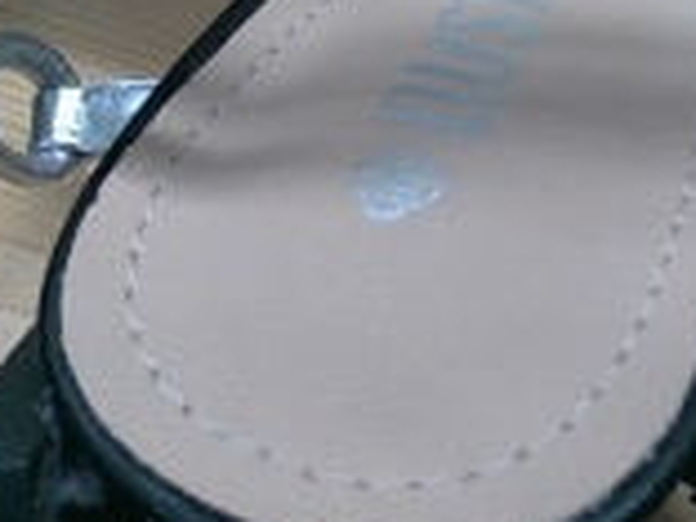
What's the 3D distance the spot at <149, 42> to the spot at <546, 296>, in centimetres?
roughly 12.1 cm
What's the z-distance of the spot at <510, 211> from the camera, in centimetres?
roughly 6.7 cm
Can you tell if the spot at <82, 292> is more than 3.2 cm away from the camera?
yes
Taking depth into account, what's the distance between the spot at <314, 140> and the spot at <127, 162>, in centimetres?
roughly 1.4 cm
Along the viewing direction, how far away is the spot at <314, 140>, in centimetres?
roughly 7.3 cm
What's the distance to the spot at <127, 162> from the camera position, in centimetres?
roughly 7.4 cm
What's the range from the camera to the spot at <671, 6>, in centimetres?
roughly 7.7 cm
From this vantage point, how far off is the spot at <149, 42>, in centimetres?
roughly 16.6 cm
